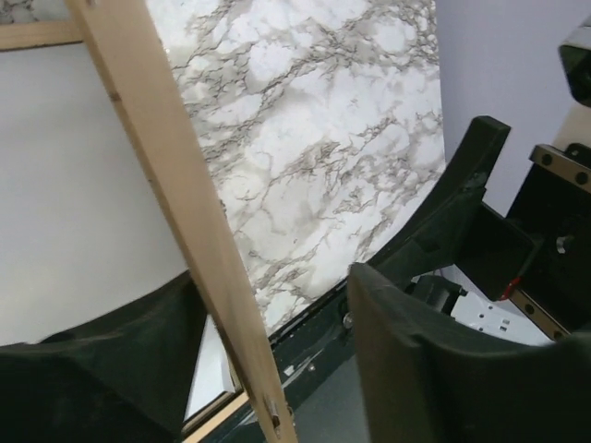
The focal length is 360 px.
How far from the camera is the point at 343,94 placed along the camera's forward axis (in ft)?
1.668

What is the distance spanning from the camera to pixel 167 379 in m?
0.096

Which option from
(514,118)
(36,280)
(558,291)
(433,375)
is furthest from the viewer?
(514,118)

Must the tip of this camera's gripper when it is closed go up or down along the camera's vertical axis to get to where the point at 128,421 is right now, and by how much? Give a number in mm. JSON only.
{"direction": "down", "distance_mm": 22}

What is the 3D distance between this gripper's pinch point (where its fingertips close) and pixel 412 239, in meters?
0.096

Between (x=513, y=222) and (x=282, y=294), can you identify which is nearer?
(x=513, y=222)

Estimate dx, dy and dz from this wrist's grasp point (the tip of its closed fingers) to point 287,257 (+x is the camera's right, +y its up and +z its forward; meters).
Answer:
(-0.008, -0.023, 0.341)

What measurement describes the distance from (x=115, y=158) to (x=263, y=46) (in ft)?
0.684

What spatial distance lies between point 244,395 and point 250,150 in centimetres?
30.4

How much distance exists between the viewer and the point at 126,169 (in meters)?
0.337

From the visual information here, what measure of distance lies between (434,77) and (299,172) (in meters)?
0.361

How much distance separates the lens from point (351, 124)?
0.529 meters

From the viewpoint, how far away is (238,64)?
394 millimetres

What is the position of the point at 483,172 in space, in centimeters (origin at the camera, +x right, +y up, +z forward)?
(10.5, 3.0, 20.3)

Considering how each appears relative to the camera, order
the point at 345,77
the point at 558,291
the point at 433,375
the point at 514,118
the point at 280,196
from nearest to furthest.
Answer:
the point at 433,375 < the point at 558,291 < the point at 280,196 < the point at 345,77 < the point at 514,118

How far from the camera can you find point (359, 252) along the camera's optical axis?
59.4cm

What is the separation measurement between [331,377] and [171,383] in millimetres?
545

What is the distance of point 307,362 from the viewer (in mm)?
549

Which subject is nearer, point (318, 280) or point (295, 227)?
point (295, 227)

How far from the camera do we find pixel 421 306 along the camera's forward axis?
3.77 inches

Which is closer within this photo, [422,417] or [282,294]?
[422,417]

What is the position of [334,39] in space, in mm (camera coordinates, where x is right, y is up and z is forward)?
(49, 250, 480)

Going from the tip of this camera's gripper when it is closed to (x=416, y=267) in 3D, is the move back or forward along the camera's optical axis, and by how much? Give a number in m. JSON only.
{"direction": "forward", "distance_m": 0.080}

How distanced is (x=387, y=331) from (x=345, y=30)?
19.64 inches

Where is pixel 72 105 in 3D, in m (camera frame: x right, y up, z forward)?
(-0.189, 0.101, 0.300)

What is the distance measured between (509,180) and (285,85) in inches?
19.65

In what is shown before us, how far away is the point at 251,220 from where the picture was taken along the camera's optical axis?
0.441m
